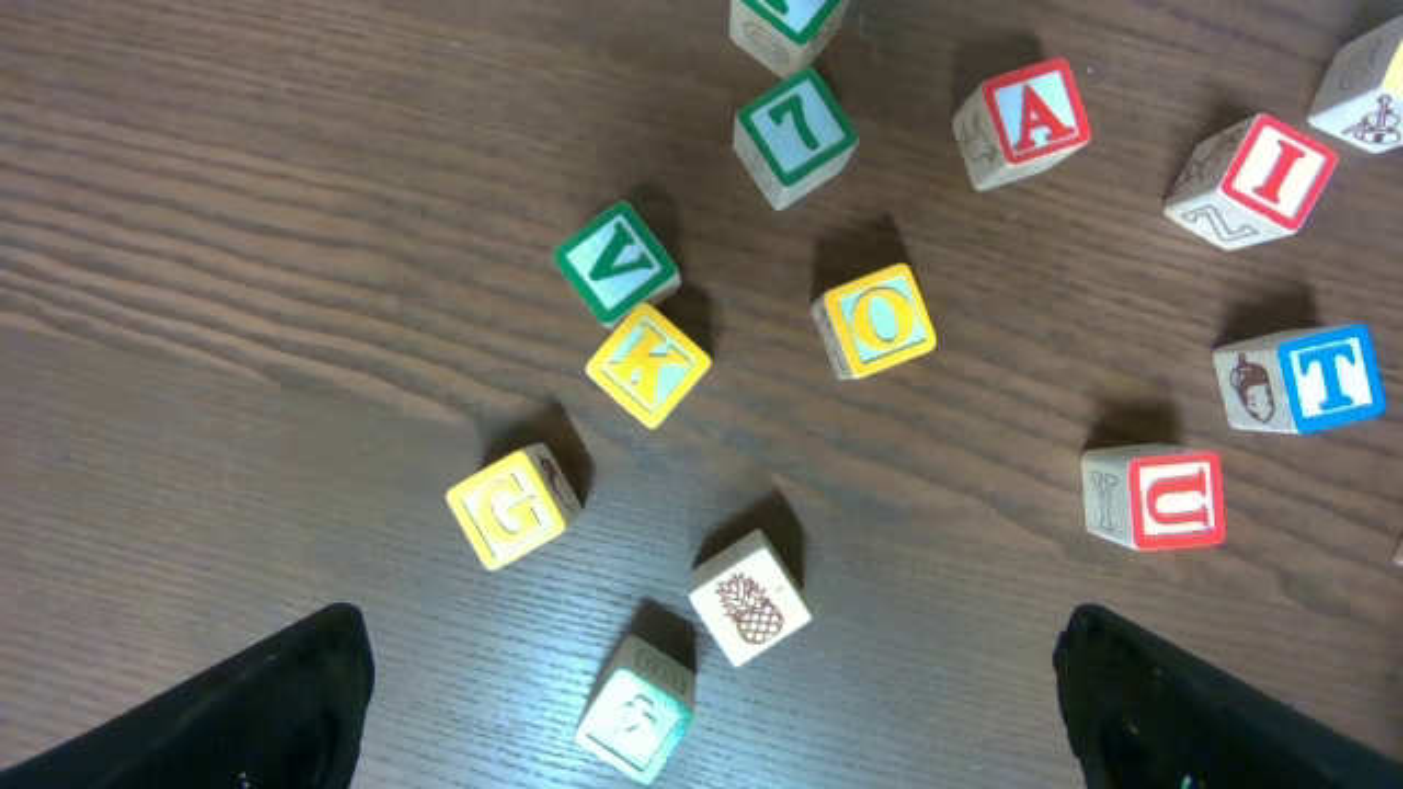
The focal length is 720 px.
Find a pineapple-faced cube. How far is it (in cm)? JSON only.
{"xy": [748, 599], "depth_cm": 22.8}
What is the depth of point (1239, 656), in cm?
25.8
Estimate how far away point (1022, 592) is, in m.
0.26
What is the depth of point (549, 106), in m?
0.26
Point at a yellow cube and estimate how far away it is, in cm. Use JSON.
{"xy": [649, 362], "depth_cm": 22.8}
